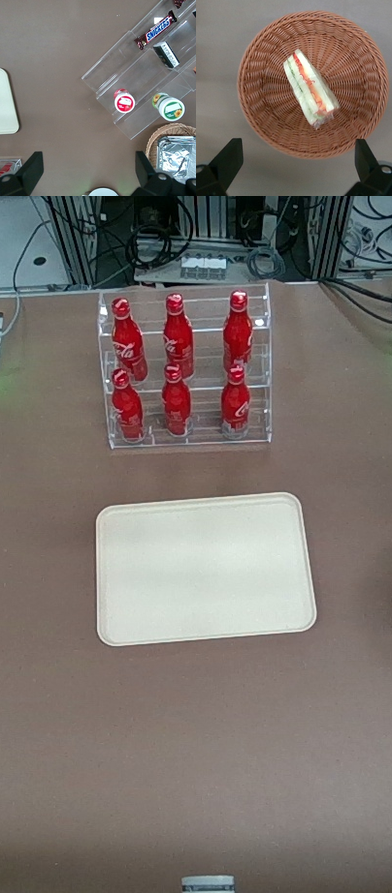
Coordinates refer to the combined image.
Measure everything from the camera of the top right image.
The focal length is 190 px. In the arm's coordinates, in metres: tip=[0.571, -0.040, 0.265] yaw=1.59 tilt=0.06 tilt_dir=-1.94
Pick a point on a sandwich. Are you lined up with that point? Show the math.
Sandwich: pixel (309, 88)
Where the gripper would land: (311, 99)
Gap right in the image ≈ -0.004 m
Gap up in the image ≈ 0.014 m
Image right, in the arm's axes = (cos(yaw), sin(yaw)) = (cos(1.59), sin(1.59)) = (-0.019, 1.000)
Image up, in the arm's axes = (-sin(yaw), cos(yaw)) = (-1.000, -0.019)
Move = gap right × image right + gap up × image up = -0.004 × (-0.019, 1.000) + 0.014 × (-1.000, -0.019) = (-0.014, -0.004) m
Goal = tip + move = (0.571, -0.040) + (-0.014, -0.004) = (0.557, -0.044) m
Distance to move = √((-0.014)² + (-0.004)²) = 0.015 m
Lined up (within 0.02 m)? 0.015 < 0.02, so yes
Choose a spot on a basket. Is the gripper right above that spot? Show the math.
Basket: pixel (362, 78)
Where the gripper would land: (311, 99)
Gap right in the image ≈ 0.103 m
Gap up in the image ≈ 0.019 m
Image right, in the arm's axes = (cos(yaw), sin(yaw)) = (cos(1.59), sin(1.59)) = (-0.019, 1.000)
Image up, in the arm's axes = (-sin(yaw), cos(yaw)) = (-1.000, -0.019)
Move = gap right × image right + gap up × image up = 0.103 × (-0.019, 1.000) + 0.019 × (-1.000, -0.019) = (-0.021, 0.103) m
Goal = tip + move = (0.571, -0.040) + (-0.021, 0.103) = (0.550, 0.063) m
Distance to move = √((-0.021)² + 0.103²) = 0.105 m
Lined up (within 0.02 m)? 0.105 ≥ 0.02, so no
